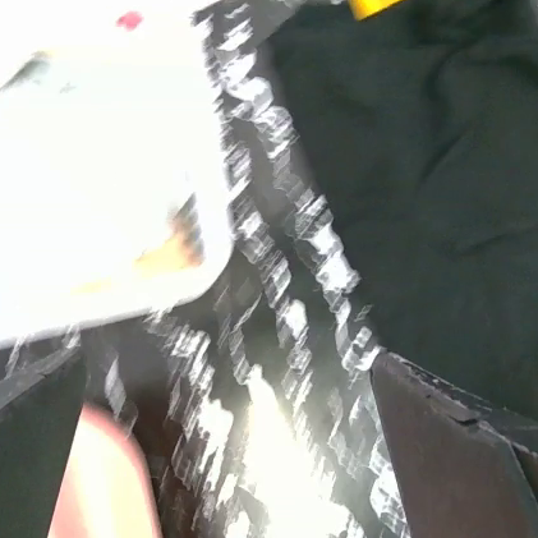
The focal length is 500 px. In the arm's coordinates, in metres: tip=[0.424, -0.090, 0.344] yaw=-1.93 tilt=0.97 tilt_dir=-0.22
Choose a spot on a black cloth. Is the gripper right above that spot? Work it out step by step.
Black cloth: pixel (491, 244)
Spot straight below the gripper: (299, 348)
Error right in the image ≈ 0.170 m
Error up in the image ≈ 0.093 m
Image right, in the arm's axes = (cos(yaw), sin(yaw)) = (cos(-1.93), sin(-1.93)) = (-0.352, -0.936)
Image up, in the arm's axes = (-sin(yaw), cos(yaw)) = (0.936, -0.352)
Move = error right * image right + error up * image up = 0.170 * (-0.352, -0.936) + 0.093 * (0.936, -0.352) = (0.027, -0.192) m
Goal = tip + move = (0.424, -0.090) + (0.027, -0.192) = (0.451, -0.282) m
Distance to move = sqrt(0.027^2 + (-0.192)^2) = 0.194 m
Lined up (within 0.02 m)? 0.194 >= 0.02, so no
